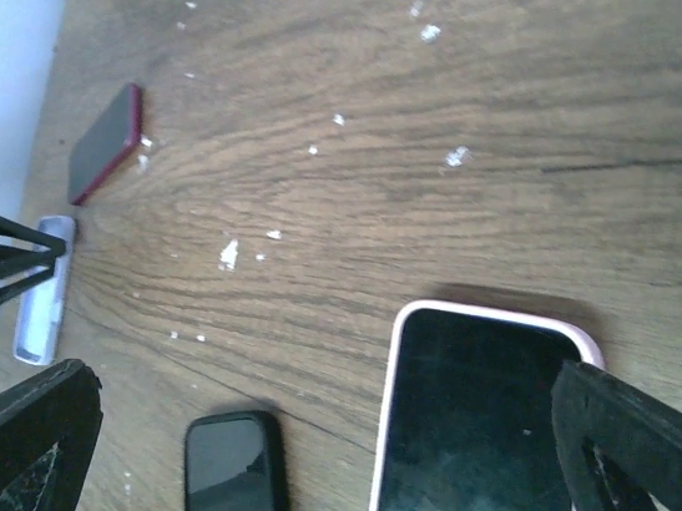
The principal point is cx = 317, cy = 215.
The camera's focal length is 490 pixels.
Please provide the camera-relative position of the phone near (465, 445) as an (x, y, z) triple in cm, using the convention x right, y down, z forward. (5.2, 8.2, 17.2)
